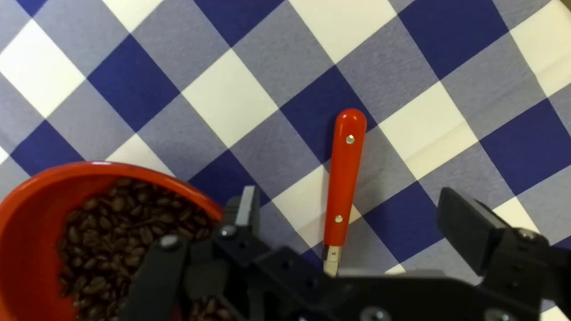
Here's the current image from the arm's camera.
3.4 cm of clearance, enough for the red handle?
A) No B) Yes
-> B
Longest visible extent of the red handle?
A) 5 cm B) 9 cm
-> B
